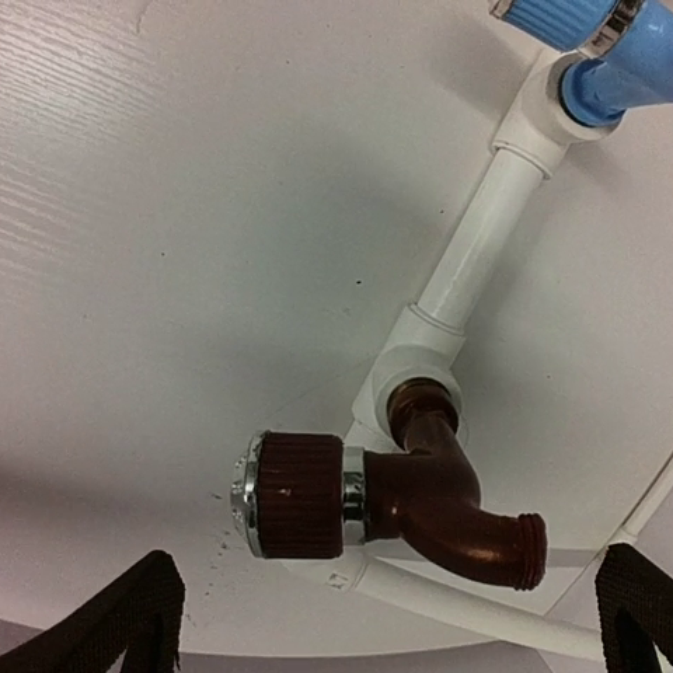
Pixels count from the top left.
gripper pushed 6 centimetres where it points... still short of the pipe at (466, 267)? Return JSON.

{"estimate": true}

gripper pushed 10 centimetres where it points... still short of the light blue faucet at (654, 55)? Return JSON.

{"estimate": false}

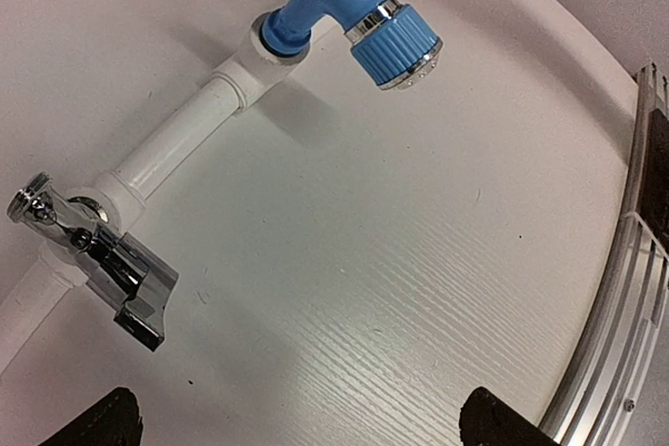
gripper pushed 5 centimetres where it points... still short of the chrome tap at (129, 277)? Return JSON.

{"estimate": false}

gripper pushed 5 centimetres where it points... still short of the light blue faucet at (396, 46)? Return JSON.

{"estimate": true}

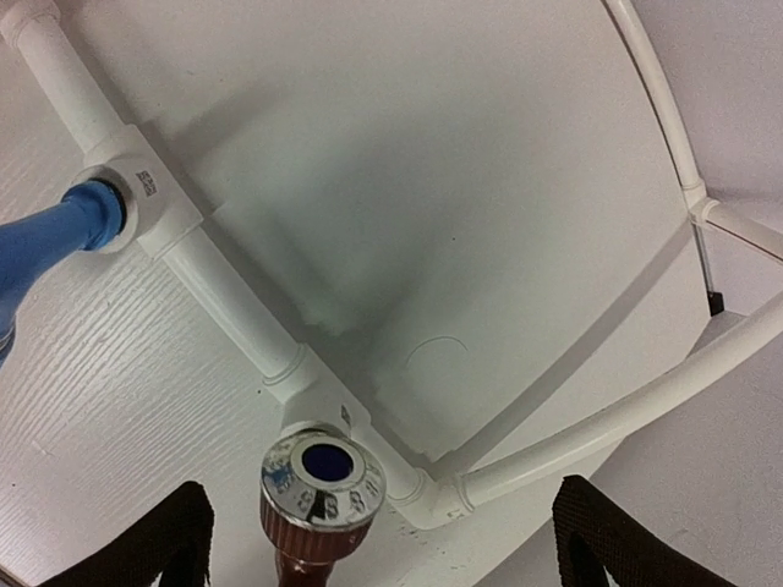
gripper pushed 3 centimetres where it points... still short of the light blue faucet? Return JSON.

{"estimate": true}

